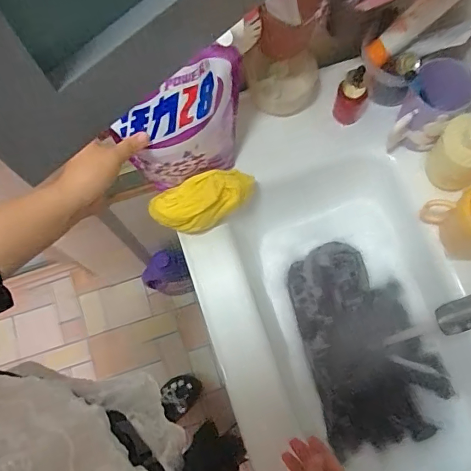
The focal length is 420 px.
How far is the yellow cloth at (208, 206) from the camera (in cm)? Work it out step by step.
Endpoints: (159, 224), (253, 177)
Actual size ≈ 15.2 cm
Apparent size = √((253 − 159)² + (224 − 177)²) = 105 px
Depth = focal length × actual size ÷ apparent size = 420 × 15.2 ÷ 105 = 60.8 cm
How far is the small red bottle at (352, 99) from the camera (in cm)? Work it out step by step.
Endpoints: (360, 65), (344, 126)
Actual size ≈ 9.6 cm
Apparent size = √((360 − 344)² + (126 − 65)²) = 63 px
Depth = focal length × actual size ÷ apparent size = 420 × 9.6 ÷ 63 = 64.0 cm
